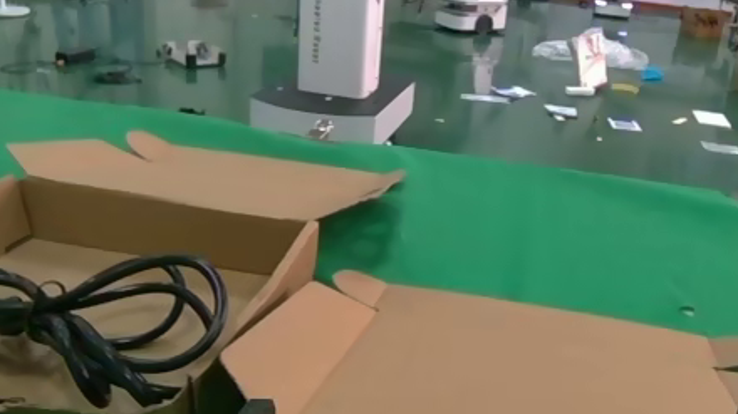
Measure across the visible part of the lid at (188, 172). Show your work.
Real size ≈ 30.2 cm
Edge pixels: (11, 145), (365, 199)
Apparent size = √((365 − 11)² + (199 − 145)²) = 358 px
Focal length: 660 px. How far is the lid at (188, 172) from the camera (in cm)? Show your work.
Depth = focal length × real size ÷ apparent size = 660 × 30.2 ÷ 358 = 55.7 cm
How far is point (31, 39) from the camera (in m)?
4.148
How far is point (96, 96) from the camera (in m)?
3.275
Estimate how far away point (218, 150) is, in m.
0.737
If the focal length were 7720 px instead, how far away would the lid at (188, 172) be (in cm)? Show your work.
Depth = focal length × real size ÷ apparent size = 7720 × 30.2 ÷ 358 = 651.2 cm
